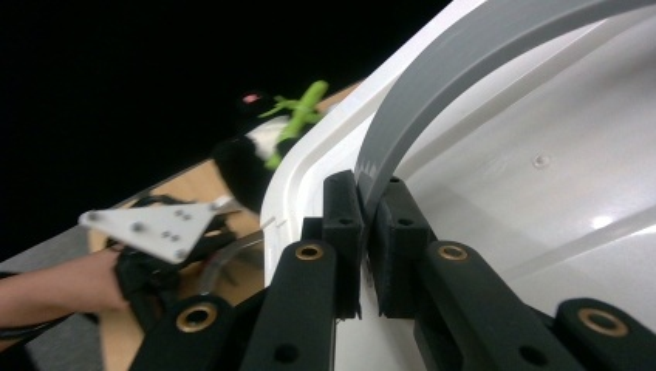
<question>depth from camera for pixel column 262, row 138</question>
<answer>~36.7 cm.</answer>
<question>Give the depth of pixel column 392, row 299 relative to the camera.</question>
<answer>~7.7 cm.</answer>
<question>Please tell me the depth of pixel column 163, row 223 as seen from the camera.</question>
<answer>~25.1 cm.</answer>
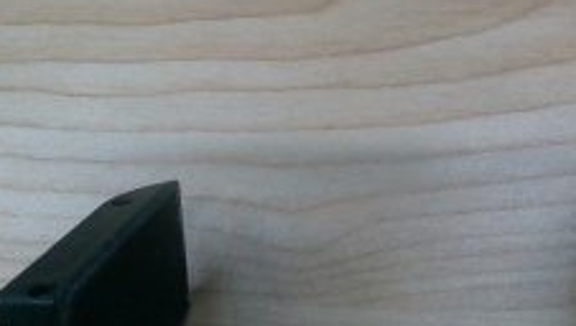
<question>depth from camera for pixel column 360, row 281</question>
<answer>~10.1 cm.</answer>
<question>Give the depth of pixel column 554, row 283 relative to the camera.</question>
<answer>~9.6 cm.</answer>
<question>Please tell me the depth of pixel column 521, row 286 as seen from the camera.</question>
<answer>~9.7 cm.</answer>
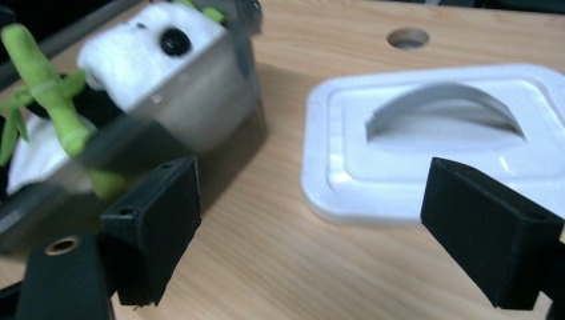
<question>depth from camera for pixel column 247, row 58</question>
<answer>~22.5 cm.</answer>
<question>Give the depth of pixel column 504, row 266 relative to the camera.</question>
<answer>~6.7 cm.</answer>
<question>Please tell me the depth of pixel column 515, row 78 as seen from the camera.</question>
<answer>~28.9 cm.</answer>
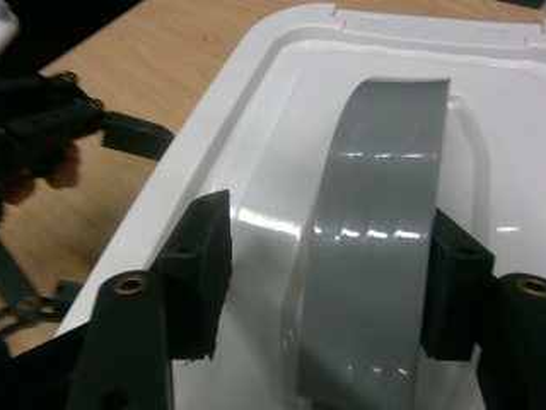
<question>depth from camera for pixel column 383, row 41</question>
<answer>~18.4 cm.</answer>
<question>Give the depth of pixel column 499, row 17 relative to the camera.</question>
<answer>~37.4 cm.</answer>
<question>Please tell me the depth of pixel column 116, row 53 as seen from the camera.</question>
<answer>~43.3 cm.</answer>
